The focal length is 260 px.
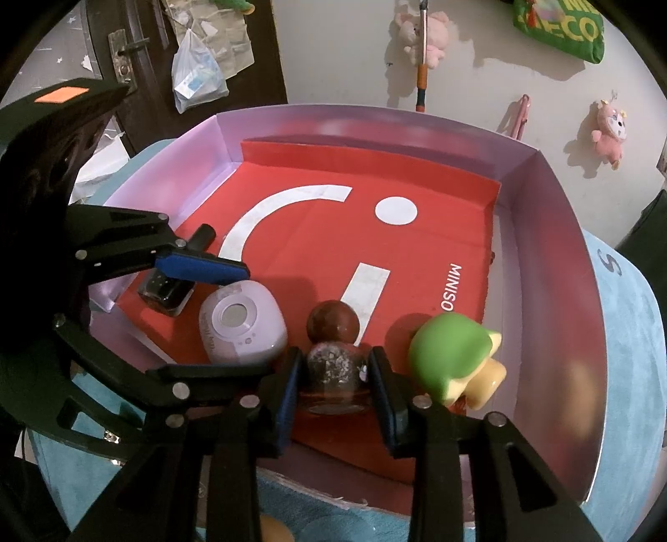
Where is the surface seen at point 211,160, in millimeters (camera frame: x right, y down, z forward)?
(-135, -141, 231)

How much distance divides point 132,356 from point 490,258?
263 millimetres

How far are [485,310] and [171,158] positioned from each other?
28.6 cm

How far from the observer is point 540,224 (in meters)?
0.124

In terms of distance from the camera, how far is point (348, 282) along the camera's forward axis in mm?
157

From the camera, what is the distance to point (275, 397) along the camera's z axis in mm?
81

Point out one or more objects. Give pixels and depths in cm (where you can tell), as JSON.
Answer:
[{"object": "blue round bench", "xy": [625, 334]}, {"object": "black cap", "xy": [167, 288], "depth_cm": 14.0}, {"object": "small dark speckled bottle", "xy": [334, 367], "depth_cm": 10.0}, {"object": "round brown stopper", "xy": [332, 323], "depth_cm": 11.8}]

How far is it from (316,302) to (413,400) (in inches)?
3.47

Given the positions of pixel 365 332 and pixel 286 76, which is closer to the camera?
pixel 365 332

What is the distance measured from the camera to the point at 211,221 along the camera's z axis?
20.3 cm

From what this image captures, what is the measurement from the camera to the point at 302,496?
94mm

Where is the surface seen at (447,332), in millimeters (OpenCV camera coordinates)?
(48, 18, 99)

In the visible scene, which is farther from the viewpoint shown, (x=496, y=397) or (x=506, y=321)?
(x=506, y=321)

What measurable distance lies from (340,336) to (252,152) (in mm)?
225

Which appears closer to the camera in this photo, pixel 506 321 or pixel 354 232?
pixel 506 321

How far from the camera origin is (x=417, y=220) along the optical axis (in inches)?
7.02

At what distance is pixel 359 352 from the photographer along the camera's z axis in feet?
0.359

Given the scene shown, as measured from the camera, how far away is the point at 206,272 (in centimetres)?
13.8
